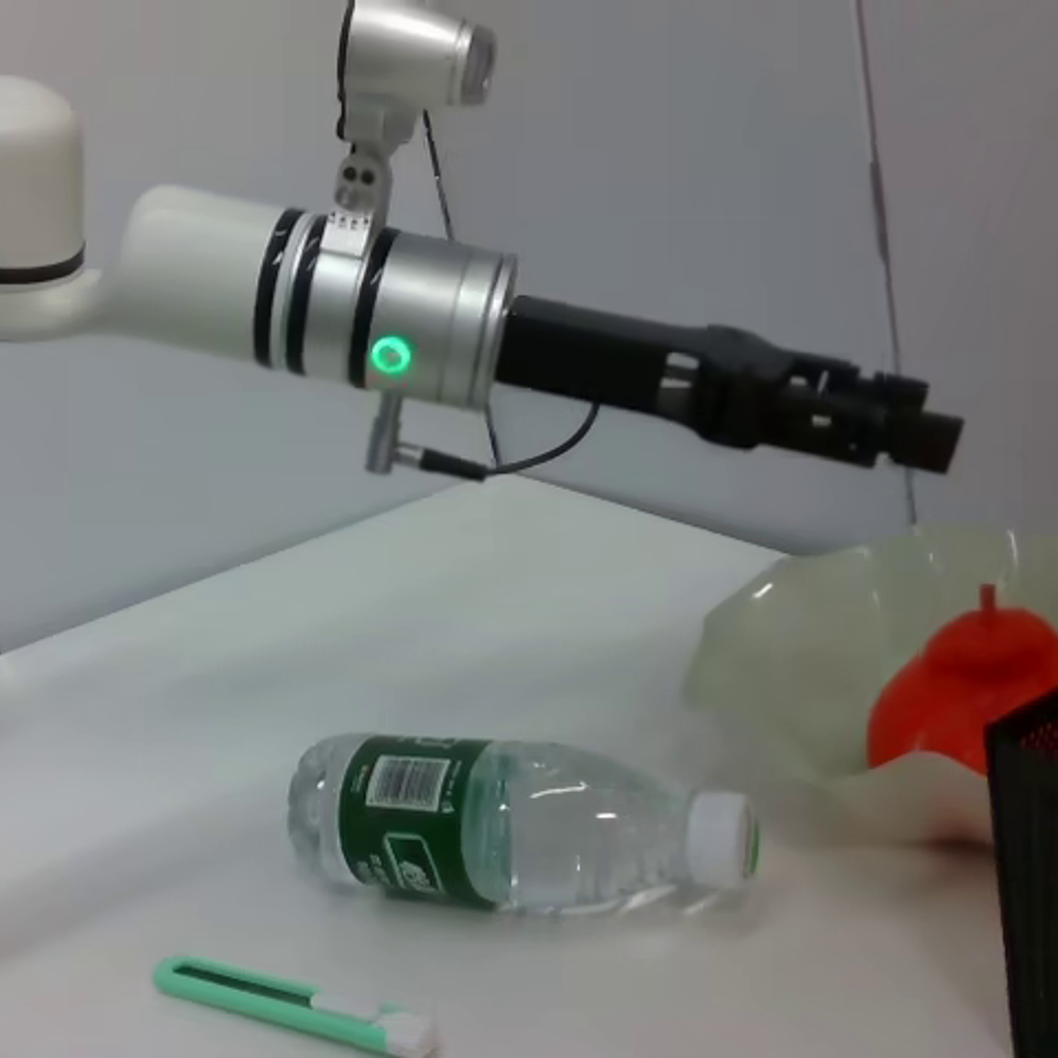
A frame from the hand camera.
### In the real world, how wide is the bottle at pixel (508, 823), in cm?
6.1cm.

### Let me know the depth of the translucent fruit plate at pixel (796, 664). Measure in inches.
22.9in.

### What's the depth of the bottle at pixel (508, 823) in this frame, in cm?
48.5cm.

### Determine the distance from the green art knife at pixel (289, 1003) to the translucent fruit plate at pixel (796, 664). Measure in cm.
26.2cm.

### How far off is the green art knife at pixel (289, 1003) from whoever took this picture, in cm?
47.3cm.

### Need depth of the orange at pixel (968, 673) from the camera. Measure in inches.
18.8in.

